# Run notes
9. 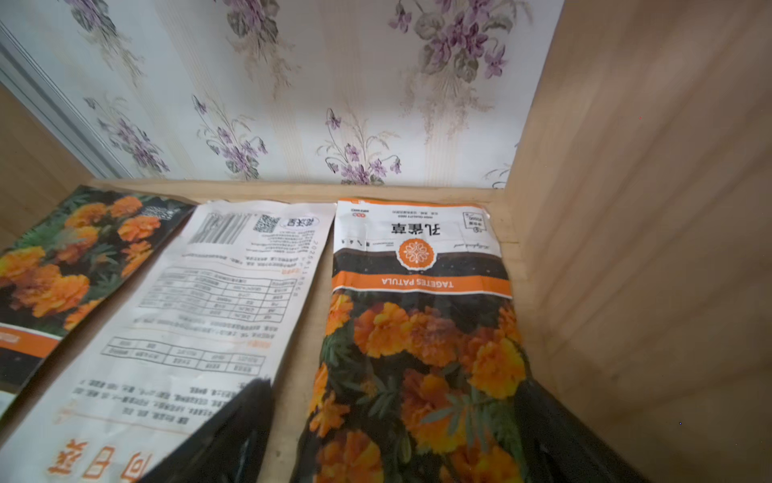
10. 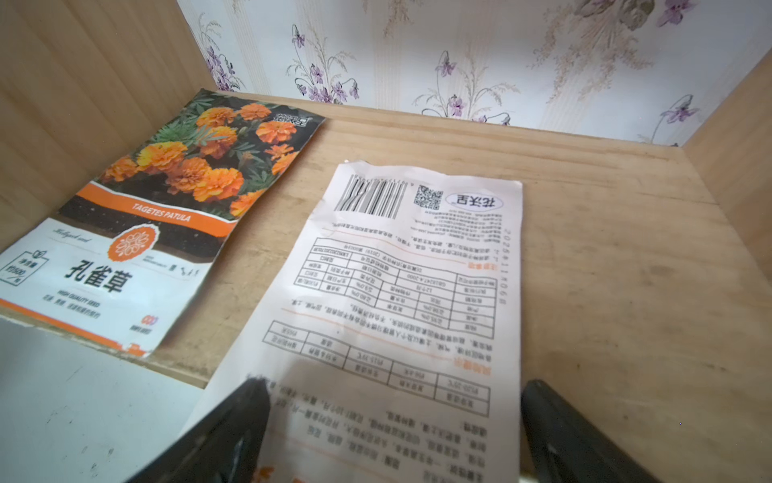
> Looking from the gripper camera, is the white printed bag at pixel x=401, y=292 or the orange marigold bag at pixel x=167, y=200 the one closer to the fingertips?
The white printed bag
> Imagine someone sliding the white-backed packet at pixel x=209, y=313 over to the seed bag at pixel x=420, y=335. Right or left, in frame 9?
Right
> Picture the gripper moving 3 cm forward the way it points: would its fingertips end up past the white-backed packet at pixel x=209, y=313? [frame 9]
Nope
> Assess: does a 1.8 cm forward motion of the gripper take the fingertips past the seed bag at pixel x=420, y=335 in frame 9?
Nope
